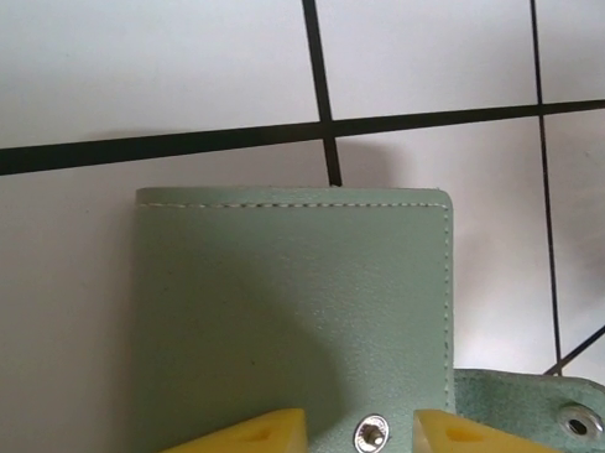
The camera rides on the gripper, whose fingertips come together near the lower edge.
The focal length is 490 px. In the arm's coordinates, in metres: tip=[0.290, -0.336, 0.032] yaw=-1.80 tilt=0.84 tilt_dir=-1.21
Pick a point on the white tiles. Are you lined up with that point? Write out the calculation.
White tiles: pixel (144, 38)
Spot straight below the gripper: (355, 430)
Gap right in the image ≈ -0.031 m
Gap up in the image ≈ 0.073 m
Image right, in the arm's axes = (cos(yaw), sin(yaw)) = (cos(-1.80), sin(-1.80)) = (-0.227, -0.974)
Image up, in the arm's axes = (-sin(yaw), cos(yaw)) = (0.974, -0.227)
Move = gap right · image right + gap up · image up = -0.031 · (-0.227, -0.974) + 0.073 · (0.974, -0.227) = (0.078, 0.014) m
Target = tip + move = (0.290, -0.336) + (0.078, 0.014) = (0.368, -0.322) m
Length of the move = √(0.078² + 0.014²) = 0.079 m
Lined up (within 0.02 m)? 0.079 ≥ 0.02, so no
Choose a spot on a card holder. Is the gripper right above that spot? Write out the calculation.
Card holder: pixel (292, 312)
Spot straight below the gripper: (355, 430)
Gap right in the image ≈ -0.013 m
Gap up in the image ≈ 0.024 m
Image right, in the arm's axes = (cos(yaw), sin(yaw)) = (cos(-1.80), sin(-1.80)) = (-0.227, -0.974)
Image up, in the arm's axes = (-sin(yaw), cos(yaw)) = (0.974, -0.227)
Move = gap right · image right + gap up · image up = -0.013 · (-0.227, -0.974) + 0.024 · (0.974, -0.227) = (0.026, 0.007) m
Target = tip + move = (0.290, -0.336) + (0.026, 0.007) = (0.316, -0.329) m
Length of the move = √(0.026² + 0.007²) = 0.027 m
Lined up (within 0.02 m)? 0.027 ≥ 0.02, so no
